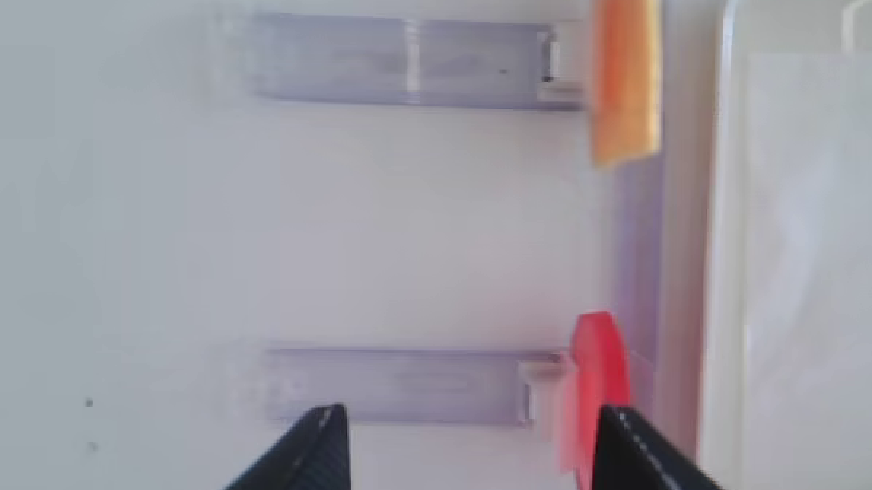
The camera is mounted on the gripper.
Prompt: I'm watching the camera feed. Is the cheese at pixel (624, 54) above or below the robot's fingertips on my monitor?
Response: above

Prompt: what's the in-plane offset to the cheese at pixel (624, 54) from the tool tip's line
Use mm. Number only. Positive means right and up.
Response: (51, 51)

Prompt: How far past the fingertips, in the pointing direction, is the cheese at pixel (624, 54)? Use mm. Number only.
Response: 137

